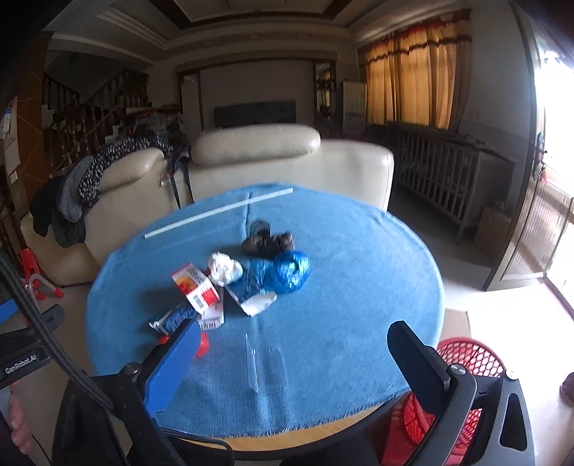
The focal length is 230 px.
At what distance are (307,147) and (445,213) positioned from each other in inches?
65.33

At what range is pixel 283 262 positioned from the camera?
367 millimetres

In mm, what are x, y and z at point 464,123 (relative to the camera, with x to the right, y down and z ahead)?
(2028, -1349, 1758)

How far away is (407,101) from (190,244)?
11.752 ft

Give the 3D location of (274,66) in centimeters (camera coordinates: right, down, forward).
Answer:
(-28.5, -349.8, 374.4)

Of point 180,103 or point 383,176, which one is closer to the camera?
point 383,176

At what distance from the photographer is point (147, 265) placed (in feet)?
1.571

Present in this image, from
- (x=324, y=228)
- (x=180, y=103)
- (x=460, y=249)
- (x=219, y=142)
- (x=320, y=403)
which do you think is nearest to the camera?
(x=320, y=403)

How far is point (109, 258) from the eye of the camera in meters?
0.504

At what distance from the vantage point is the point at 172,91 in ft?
11.929

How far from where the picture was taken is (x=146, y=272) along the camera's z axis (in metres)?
0.454

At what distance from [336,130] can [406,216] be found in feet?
10.254

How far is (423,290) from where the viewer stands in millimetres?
368

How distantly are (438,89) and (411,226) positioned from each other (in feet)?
6.489

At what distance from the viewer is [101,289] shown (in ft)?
1.292

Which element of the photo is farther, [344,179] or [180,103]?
[180,103]

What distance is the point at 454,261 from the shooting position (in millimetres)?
1337

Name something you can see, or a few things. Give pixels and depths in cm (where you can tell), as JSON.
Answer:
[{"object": "clear plastic blister", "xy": [263, 366]}, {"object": "blue plastic bag", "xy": [289, 271], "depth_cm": 35.8}, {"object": "cream sofa", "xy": [289, 161], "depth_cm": 87.6}, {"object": "white rod", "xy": [219, 211], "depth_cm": 73.4}, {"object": "red mesh basket", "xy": [468, 366]}]
